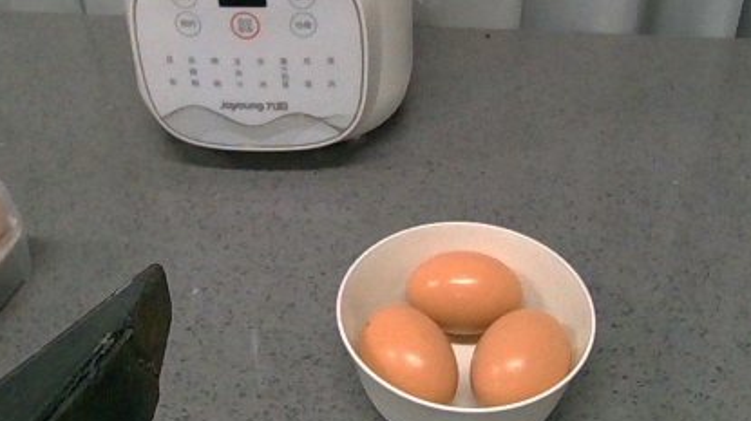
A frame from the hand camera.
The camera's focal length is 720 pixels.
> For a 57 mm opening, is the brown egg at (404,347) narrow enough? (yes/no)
yes
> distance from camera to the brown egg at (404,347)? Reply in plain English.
It's roughly 320 mm from the lens.
